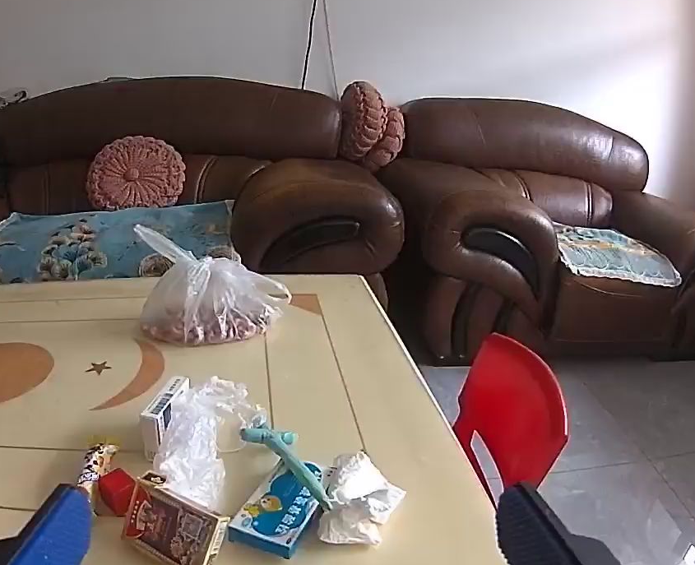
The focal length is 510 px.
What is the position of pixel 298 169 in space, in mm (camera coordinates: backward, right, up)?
(-1633, -154, 373)

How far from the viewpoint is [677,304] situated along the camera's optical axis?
166.9cm

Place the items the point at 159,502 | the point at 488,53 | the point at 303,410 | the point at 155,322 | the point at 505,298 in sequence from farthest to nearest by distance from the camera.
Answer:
the point at 488,53
the point at 505,298
the point at 155,322
the point at 303,410
the point at 159,502

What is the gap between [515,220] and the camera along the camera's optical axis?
1508 millimetres

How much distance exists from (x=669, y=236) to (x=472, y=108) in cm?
98.0

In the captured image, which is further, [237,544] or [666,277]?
[666,277]

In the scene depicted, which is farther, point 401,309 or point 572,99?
point 572,99

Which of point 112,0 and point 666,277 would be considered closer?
point 666,277

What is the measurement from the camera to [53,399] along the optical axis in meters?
0.56

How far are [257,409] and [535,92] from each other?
7.532ft

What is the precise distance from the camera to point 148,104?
178.2 cm

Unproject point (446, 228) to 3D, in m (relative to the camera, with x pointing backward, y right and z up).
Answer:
(-1.483, 0.294, 0.164)

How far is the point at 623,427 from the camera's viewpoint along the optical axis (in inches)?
54.81

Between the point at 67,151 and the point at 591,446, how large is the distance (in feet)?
6.96

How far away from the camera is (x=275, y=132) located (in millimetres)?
1881

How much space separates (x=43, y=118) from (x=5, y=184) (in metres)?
0.31

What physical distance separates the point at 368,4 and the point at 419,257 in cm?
125.7

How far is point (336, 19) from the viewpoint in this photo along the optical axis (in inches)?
80.10

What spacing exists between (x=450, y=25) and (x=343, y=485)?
2.23m

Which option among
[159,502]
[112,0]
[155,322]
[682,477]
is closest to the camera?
[159,502]

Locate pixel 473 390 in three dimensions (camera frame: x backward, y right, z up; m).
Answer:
(-0.815, 0.213, -0.175)

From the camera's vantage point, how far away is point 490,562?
393 millimetres

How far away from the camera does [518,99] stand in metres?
2.17
